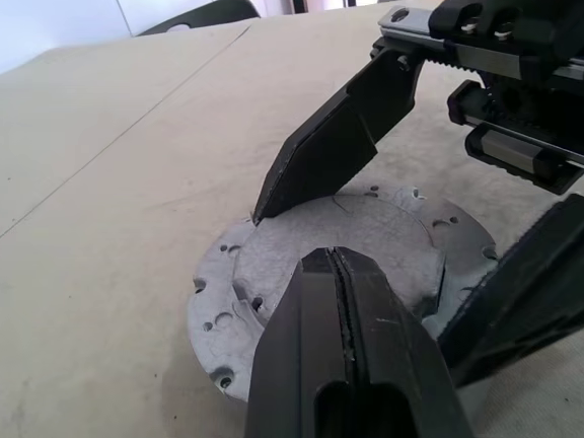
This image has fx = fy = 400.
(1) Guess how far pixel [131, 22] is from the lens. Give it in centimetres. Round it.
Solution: Roughly 80 centimetres.
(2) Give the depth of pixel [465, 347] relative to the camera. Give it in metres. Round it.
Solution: Roughly 0.08 metres.
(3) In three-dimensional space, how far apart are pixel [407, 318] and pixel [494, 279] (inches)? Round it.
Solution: Roughly 1 inch.
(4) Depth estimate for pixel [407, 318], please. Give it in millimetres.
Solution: Roughly 70 millimetres.
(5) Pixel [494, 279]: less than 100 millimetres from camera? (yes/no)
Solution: Yes.
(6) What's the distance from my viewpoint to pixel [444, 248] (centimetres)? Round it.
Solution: Roughly 12 centimetres.
